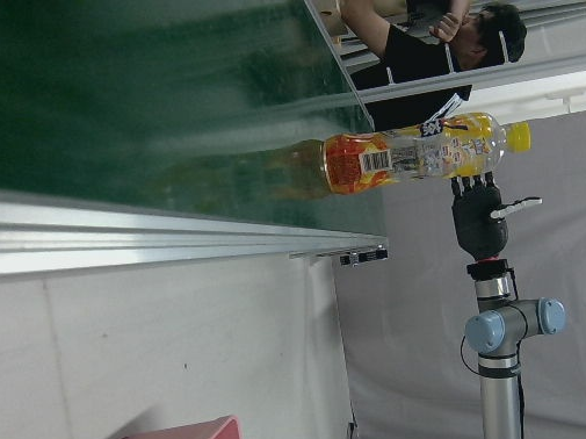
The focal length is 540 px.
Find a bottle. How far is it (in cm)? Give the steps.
Position in the image: (467, 144)
Endpoints: (423, 124), (431, 175)
Span in the image = √((431 − 423)² + (175 − 124)²) = 52 px
Physical span ≈ 5.7 cm
Distance = focal length × physical span ÷ span in the image = 540 × 5.7 ÷ 52 = 59.2 cm
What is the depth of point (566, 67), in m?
1.460
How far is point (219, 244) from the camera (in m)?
0.274
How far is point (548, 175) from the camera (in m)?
1.471
